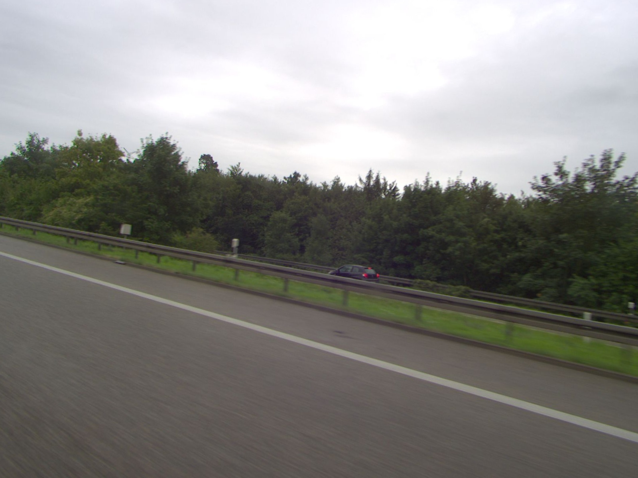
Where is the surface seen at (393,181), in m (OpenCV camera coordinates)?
(10.52, -7.77, 55.54)

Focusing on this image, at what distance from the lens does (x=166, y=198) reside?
87.2 ft

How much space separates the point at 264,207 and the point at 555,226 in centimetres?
4498

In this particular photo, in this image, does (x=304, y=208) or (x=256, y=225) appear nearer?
(x=304, y=208)

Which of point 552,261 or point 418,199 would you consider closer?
point 552,261

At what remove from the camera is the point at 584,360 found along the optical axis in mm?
6966

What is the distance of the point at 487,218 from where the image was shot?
3042 centimetres

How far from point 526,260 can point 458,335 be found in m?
23.5

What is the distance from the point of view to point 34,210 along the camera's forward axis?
26793 mm

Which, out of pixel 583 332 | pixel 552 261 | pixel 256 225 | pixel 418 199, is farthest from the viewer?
pixel 256 225

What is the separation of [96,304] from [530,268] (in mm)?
28484

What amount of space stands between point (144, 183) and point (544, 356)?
2386 cm

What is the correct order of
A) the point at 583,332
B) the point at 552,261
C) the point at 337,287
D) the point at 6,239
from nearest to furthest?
the point at 583,332, the point at 337,287, the point at 6,239, the point at 552,261

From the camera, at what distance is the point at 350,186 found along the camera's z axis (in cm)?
6018

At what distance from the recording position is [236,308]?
324 inches

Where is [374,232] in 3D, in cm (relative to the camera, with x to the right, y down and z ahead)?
(537, -66, 3807)

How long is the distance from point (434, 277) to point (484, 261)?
7486 mm

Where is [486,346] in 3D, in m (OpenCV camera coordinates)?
(3.26, 2.02, 7.51)

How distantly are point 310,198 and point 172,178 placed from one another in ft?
110

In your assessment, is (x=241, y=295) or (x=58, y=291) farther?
(x=241, y=295)

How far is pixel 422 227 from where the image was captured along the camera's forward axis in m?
34.7

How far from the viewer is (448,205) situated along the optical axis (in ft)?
110

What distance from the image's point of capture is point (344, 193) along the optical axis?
200 feet
